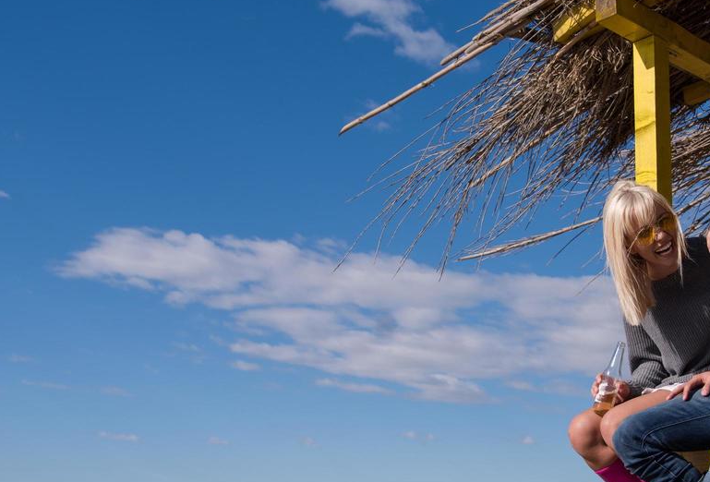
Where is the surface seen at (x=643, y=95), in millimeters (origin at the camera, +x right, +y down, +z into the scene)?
(1114, -562, 3438)

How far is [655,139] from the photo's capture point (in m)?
3.34

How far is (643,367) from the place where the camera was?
3.00 m

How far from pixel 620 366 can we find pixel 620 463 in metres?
0.40

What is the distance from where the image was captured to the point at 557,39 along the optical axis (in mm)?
3758

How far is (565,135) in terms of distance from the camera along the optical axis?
415cm

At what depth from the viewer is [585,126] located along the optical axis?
161 inches

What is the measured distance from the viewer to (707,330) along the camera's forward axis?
9.22 ft

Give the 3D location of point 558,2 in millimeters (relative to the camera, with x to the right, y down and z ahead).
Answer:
(827, -963, 3675)

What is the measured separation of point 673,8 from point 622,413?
177 cm

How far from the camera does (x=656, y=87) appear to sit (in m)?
3.40

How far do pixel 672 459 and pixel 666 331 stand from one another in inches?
21.0

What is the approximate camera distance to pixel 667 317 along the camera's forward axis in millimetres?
2893

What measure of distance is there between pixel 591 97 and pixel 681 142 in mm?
893

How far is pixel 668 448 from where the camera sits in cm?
247

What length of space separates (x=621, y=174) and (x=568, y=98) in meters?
0.82

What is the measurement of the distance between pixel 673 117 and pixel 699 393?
6.68 ft

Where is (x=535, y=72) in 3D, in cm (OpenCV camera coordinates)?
(79, -73, 394)
